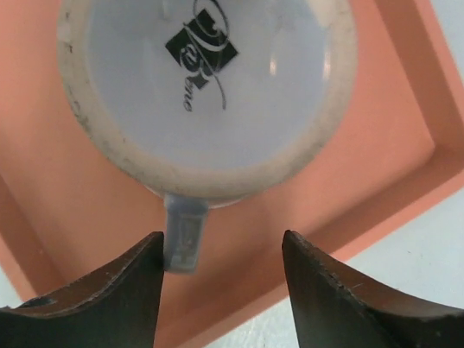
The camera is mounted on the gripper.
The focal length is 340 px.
Between the orange tray near [451, 155] and the mug near [205, 73], the end effector is closest to the mug.
